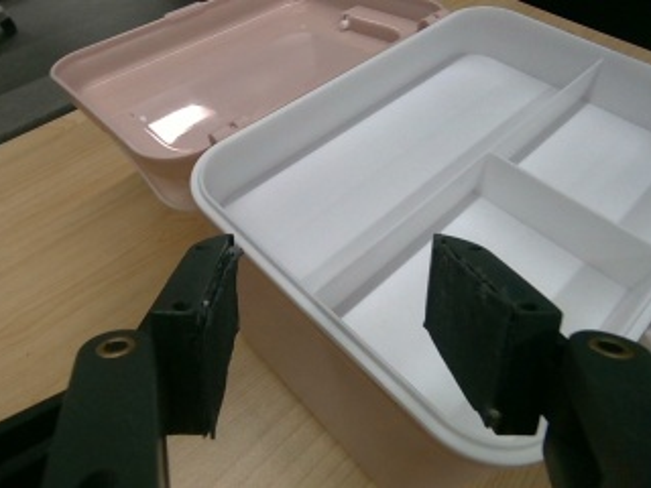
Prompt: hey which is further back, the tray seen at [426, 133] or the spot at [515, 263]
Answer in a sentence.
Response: Between the tray seen at [426, 133] and the spot at [515, 263], the greater distance from the camera belongs to the tray seen at [426, 133].

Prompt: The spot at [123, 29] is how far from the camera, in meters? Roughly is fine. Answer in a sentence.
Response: Relative to the camera, the spot at [123, 29] sits at a depth of 1.57 m.

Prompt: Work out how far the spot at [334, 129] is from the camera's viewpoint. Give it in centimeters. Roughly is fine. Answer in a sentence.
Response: The z-distance from the camera to the spot at [334, 129] is 22 cm.

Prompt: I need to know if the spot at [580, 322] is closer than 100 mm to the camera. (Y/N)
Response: N.

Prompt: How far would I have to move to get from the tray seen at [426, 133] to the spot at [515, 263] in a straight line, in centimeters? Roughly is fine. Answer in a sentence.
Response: In the real scene, the tray seen at [426, 133] and the spot at [515, 263] are separated by 8 cm, point to point.

